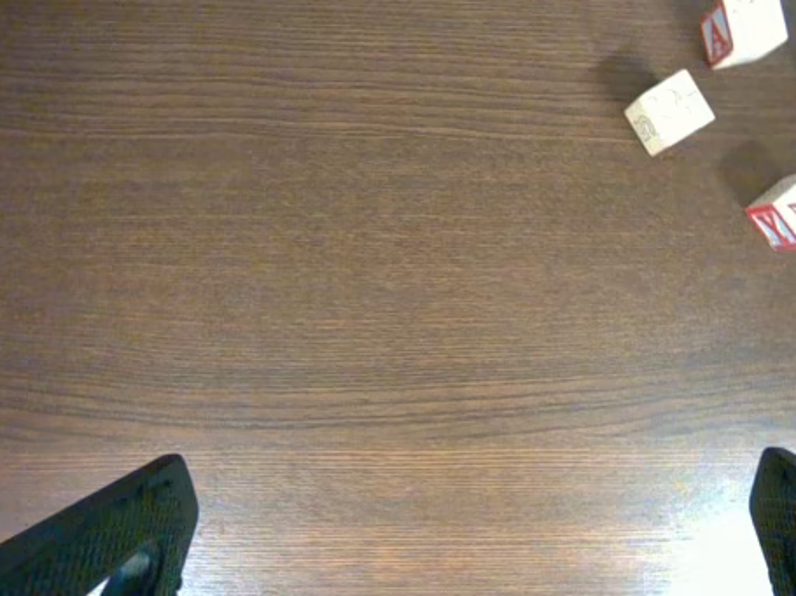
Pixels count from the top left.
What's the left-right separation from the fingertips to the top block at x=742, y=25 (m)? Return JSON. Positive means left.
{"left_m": -0.141}

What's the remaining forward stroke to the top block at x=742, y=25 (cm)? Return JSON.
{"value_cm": 26.0}

